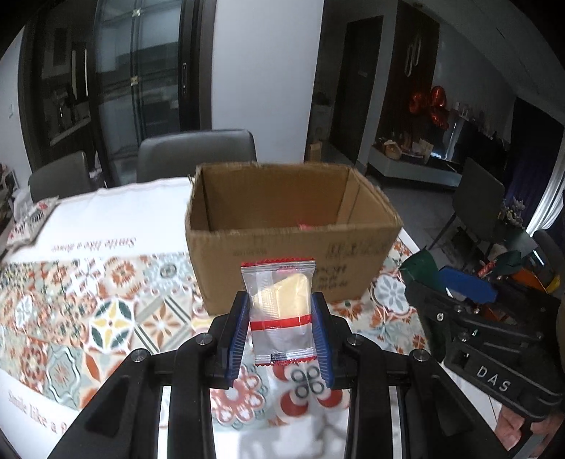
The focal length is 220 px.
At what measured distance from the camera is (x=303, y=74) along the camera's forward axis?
42.84 inches

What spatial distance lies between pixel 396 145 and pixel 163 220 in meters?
2.303

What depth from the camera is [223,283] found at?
0.233 meters

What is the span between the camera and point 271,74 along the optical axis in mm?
1055

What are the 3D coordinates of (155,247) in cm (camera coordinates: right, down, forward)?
(-23.9, 3.1, 37.1)

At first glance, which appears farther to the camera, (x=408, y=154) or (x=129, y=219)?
(x=408, y=154)

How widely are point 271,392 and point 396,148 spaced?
239.2cm

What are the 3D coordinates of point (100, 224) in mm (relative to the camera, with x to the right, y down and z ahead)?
(-437, -18, 402)

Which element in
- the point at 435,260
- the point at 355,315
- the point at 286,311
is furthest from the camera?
the point at 435,260

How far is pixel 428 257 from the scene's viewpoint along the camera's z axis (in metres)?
0.152

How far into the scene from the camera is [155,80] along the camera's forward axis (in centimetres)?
97.1

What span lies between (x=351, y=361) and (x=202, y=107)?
136.9cm

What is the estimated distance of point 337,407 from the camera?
0.646ft

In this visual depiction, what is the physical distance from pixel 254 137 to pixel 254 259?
124.8cm

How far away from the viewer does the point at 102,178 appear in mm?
1647

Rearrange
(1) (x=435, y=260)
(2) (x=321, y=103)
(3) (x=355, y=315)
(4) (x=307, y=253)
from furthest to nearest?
(2) (x=321, y=103) → (1) (x=435, y=260) → (3) (x=355, y=315) → (4) (x=307, y=253)

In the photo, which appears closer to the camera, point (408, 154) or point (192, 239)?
point (192, 239)

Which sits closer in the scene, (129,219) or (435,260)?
(129,219)

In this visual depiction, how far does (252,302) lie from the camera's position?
119 millimetres

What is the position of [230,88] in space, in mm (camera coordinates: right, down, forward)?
(-290, -808, 1066)

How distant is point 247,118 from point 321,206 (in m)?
1.082

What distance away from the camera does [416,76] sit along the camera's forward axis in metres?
1.718

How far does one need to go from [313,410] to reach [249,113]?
136.5cm
